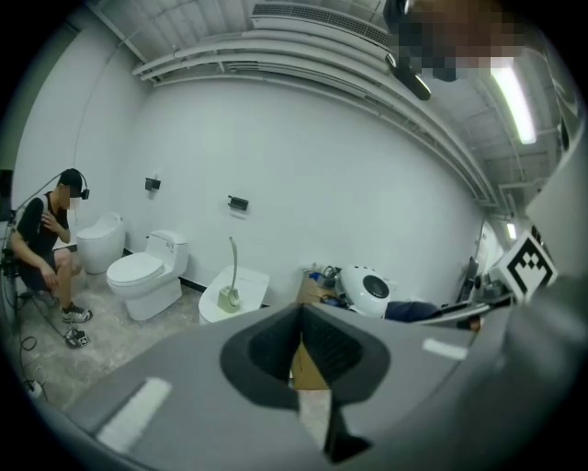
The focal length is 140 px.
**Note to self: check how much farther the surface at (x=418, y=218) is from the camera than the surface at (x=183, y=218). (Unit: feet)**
0.7 ft.

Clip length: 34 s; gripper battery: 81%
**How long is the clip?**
34 s

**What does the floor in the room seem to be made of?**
Concrete

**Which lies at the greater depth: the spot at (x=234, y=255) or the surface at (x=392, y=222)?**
The surface at (x=392, y=222).

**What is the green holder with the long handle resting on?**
It is resting on the white toilet to the right of the other two.

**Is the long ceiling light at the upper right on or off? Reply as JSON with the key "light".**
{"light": "on"}

